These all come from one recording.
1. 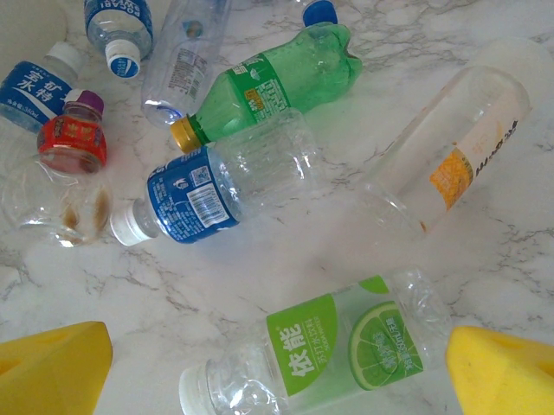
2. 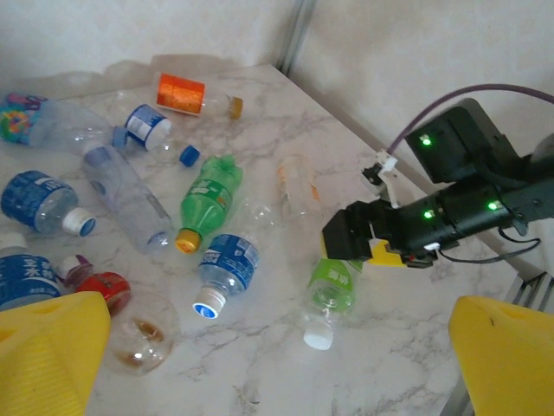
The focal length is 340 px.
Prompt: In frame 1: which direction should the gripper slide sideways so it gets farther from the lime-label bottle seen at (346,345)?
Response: left

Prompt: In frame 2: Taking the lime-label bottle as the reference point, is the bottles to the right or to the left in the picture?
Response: left

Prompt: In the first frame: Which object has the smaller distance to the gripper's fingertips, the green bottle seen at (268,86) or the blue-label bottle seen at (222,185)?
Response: the blue-label bottle

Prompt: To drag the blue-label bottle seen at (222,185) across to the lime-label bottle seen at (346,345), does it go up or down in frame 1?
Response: down

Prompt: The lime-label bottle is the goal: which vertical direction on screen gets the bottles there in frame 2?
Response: down

